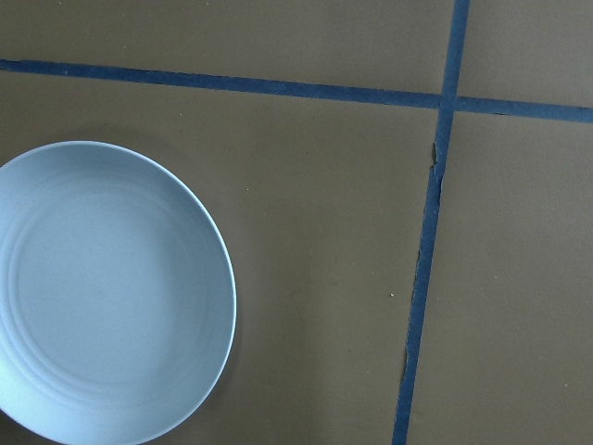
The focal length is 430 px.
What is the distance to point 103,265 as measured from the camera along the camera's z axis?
0.332 metres

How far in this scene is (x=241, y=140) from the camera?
318 mm

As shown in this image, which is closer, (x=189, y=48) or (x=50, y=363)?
(x=189, y=48)

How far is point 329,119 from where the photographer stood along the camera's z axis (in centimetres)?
31.0

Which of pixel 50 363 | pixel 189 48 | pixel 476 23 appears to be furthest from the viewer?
pixel 50 363

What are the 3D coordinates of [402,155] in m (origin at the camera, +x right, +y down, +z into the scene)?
(0.075, -0.047, 0.306)

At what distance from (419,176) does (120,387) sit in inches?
10.98

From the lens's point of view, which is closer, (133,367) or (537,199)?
(537,199)

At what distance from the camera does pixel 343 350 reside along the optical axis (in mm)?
321

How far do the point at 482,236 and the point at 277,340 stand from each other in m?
0.168

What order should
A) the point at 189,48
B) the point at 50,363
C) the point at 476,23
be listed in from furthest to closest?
the point at 50,363 → the point at 189,48 → the point at 476,23

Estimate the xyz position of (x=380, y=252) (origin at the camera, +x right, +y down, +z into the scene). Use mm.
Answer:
(60, 23, 313)

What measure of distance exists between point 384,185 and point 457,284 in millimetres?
88

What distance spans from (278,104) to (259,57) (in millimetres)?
37

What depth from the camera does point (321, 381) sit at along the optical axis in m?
0.325

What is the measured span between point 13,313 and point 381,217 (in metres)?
0.294

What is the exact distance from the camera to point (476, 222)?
30.4 centimetres

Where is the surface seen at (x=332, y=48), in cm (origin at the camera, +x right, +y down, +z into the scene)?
(2.5, -12.3, 30.6)

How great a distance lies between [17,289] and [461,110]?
36.1cm

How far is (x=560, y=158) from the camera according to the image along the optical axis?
0.967 feet

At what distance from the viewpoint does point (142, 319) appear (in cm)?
33.2

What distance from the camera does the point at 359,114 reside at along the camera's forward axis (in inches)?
12.09

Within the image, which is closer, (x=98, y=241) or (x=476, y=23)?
(x=476, y=23)
